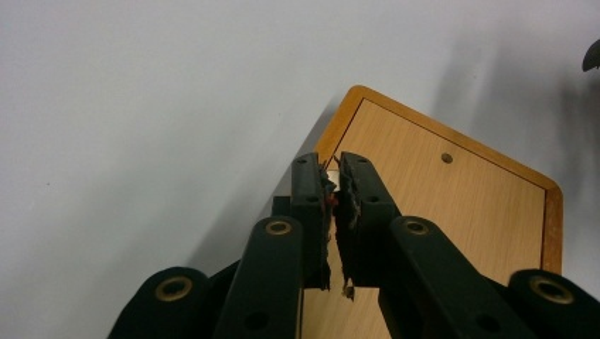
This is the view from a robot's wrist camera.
The camera is separated from the point at (x=399, y=50) by 21.5 cm.
Along the camera's viewing axis, the point at (x=183, y=36) is 18.6 cm out.
The estimated depth of the point at (x=122, y=182) from the camera is 13.6 cm.
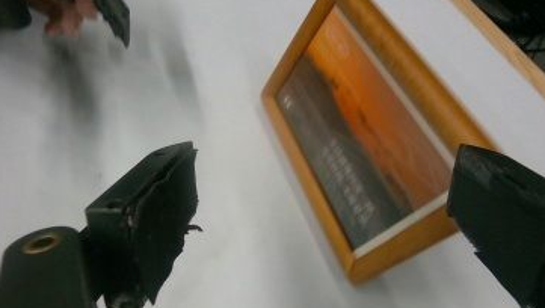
The camera is separated from the point at (x=355, y=9) by 19.7 cm.
Along the camera's viewing axis, the point at (x=367, y=145) is 19.9 cm out.
The estimated depth of the point at (x=455, y=200) from the camera is 9.1 cm.
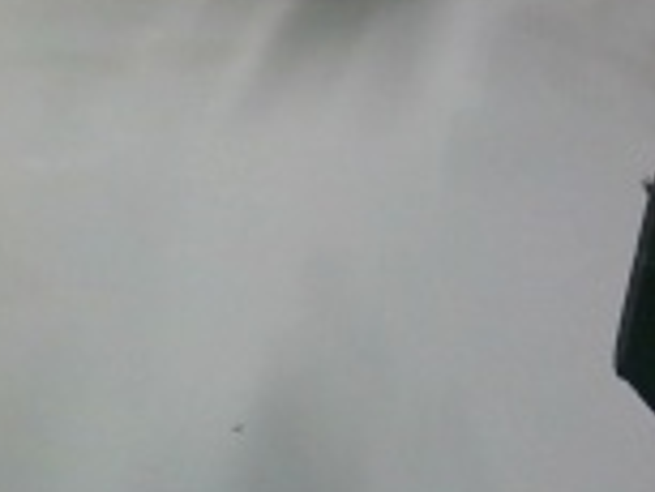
The camera is separated from the point at (x=605, y=49) by 28.0 cm.
Along the camera's viewing axis, the point at (x=224, y=365) is 17.5 cm out.
The estimated depth of the point at (x=605, y=314) from the camera is 20.9 cm.
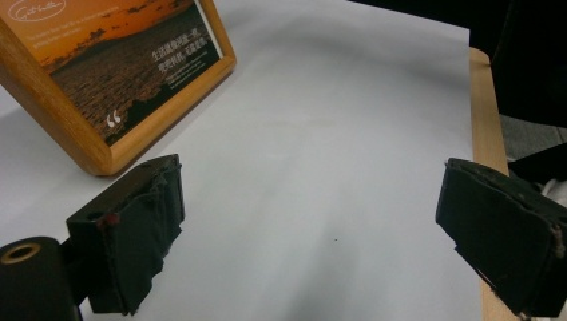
The camera is separated from the point at (x=36, y=143) by 19.5 cm.
Along the camera's viewing axis, the point at (x=508, y=206) is 6.7 cm out.
The estimated depth of the point at (x=18, y=76) from the camera is 13.8 cm.
